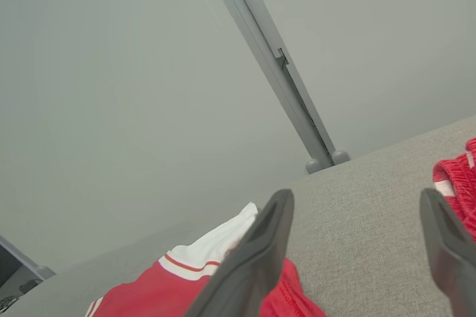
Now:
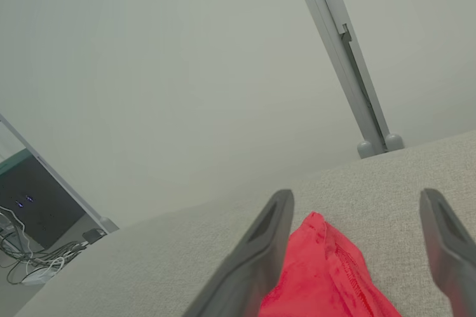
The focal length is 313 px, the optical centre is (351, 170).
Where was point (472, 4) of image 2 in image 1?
[397, 25]
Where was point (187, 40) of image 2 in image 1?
[120, 72]
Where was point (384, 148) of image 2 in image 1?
[331, 164]
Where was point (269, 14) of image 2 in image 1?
[203, 43]
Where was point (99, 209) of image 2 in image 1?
[35, 259]
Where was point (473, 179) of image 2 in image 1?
[399, 185]
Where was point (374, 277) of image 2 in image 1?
[305, 288]
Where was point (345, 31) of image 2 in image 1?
[281, 55]
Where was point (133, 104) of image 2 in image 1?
[65, 141]
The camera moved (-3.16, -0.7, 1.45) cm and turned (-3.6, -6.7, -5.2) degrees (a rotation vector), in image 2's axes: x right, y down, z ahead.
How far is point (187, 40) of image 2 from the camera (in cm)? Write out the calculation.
Match in image 1: (120, 72)
Lens distortion: small
Without the rotation = (120, 72) rotated by (3.6, 6.7, 5.2) degrees = (178, 40)
Shift in x = 178 - 187 = -9 px, too small to triangulate
Depth by eye ≈ 66.7 cm
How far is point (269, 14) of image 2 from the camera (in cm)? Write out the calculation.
Match in image 1: (203, 43)
Lens distortion: small
Without the rotation = (203, 43) rotated by (3.6, 6.7, 5.2) degrees = (255, 15)
Shift in x = 255 - 269 = -14 px
Pixels from centre = 255 - 351 = -96 px
Depth = (focal length × move right - pixels from centre × move ahead) / shift = (313 × (-3.16) - (-96) × 1.45) / (-14) = (-989.08 - (-139.2)) / (-14) = -849.88 / (-14) = 60.7 cm
